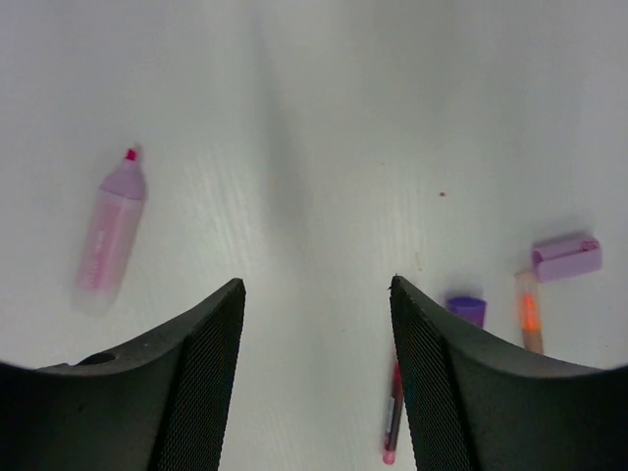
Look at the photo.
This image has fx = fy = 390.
[request] To get the pale purple cap at (x=467, y=308) sliding toward the pale pink pen at (x=121, y=200), which side of it do I hit, left or right, camera view?
[reply] Right
[request] If a crop mistakenly cut the pale pink pen at (x=121, y=200) out of the photo, which half was removed, right or left?
[reply] Left
[request] Excluding the object nearer the right edge of the view, which one remains, the orange pen at (x=526, y=280) or the red-pink pen at (x=395, y=402)?
[reply] The red-pink pen
